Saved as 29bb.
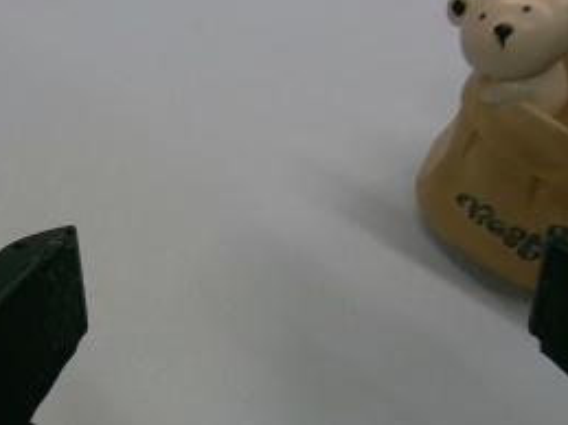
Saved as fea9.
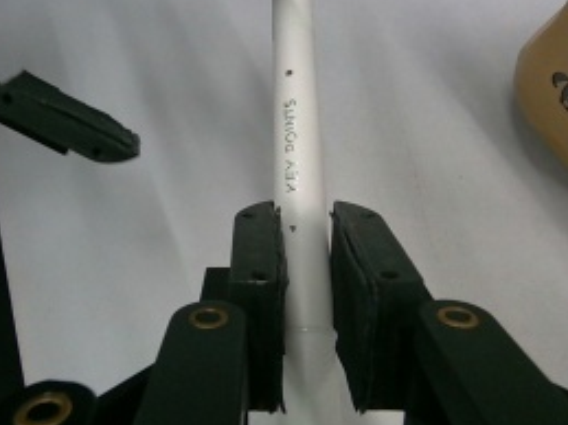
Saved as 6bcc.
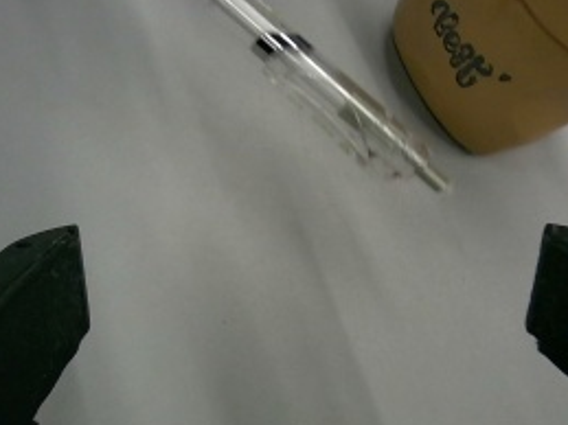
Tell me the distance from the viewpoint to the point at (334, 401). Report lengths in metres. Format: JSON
{"answer_m": 0.15}
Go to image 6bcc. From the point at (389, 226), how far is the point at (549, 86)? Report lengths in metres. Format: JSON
{"answer_m": 0.07}
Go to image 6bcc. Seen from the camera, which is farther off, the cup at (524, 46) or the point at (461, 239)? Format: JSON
{"answer": "point at (461, 239)"}
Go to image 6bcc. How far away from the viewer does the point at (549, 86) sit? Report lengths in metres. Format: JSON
{"answer_m": 0.15}
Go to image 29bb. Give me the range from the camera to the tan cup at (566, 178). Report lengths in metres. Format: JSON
{"answer_m": 0.14}
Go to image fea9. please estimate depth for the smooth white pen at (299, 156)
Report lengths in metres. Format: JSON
{"answer_m": 0.10}
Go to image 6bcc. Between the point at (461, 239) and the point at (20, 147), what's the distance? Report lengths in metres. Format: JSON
{"answer_m": 0.16}
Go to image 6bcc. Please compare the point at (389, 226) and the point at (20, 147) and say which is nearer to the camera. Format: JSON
{"answer": "point at (20, 147)"}
